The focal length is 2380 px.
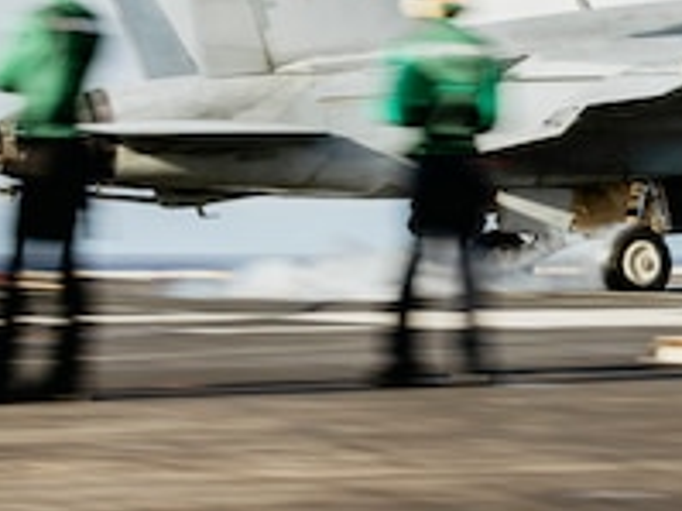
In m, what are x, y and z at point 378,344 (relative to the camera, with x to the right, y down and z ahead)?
(0.25, 0.59, 15.80)

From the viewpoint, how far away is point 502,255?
28601 mm

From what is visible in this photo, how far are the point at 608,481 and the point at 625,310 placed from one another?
13873mm

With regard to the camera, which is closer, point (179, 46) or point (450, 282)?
point (450, 282)

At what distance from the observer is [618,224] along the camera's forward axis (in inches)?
1080

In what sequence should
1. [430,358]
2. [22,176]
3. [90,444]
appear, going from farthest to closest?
[430,358] → [22,176] → [90,444]

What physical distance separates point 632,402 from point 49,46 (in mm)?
3206

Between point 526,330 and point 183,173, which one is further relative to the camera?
point 183,173

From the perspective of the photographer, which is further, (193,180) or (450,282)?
(193,180)

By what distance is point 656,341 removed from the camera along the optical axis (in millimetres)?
15576

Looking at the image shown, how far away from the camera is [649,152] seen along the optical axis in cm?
2704

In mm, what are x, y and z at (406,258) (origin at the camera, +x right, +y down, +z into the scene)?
(339, 18, 12446)

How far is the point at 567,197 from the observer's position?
27.6 metres

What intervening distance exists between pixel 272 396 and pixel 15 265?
135 centimetres

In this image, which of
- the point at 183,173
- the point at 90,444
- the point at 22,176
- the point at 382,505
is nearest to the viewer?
the point at 382,505

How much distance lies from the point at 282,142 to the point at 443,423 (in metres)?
17.3

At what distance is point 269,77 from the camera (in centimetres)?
2776

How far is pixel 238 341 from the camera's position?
1617 centimetres

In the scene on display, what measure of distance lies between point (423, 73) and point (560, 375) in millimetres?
1835

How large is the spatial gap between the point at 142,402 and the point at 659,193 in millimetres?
17162

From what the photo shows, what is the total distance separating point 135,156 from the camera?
26.5 m

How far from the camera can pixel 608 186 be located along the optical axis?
90.5ft

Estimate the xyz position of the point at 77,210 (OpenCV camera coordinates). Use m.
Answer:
(-1.24, -0.21, 11.40)
